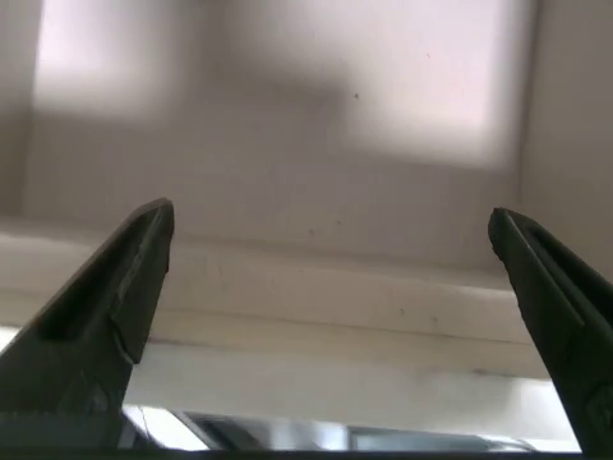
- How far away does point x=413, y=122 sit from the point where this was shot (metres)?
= 0.294
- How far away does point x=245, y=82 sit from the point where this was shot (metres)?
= 0.288
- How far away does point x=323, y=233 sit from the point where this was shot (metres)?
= 0.301
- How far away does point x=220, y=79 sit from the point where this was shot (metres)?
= 0.287
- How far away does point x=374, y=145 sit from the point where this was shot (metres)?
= 0.296
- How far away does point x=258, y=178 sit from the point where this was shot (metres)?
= 0.297
